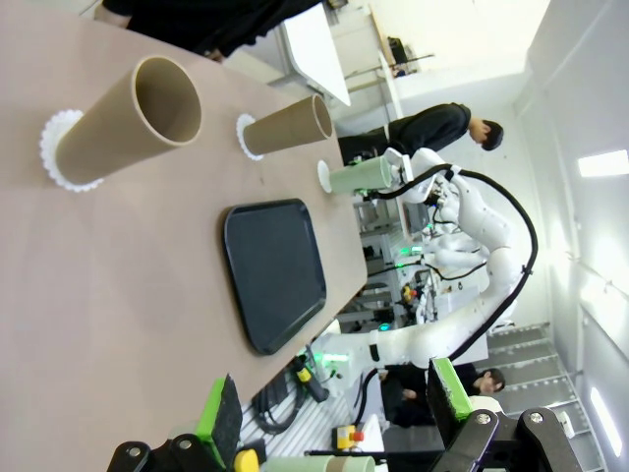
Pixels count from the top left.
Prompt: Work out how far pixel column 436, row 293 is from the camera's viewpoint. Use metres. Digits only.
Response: 2.78

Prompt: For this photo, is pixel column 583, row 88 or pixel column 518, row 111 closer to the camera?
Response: pixel column 583, row 88

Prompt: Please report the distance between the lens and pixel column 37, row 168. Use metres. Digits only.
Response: 0.28

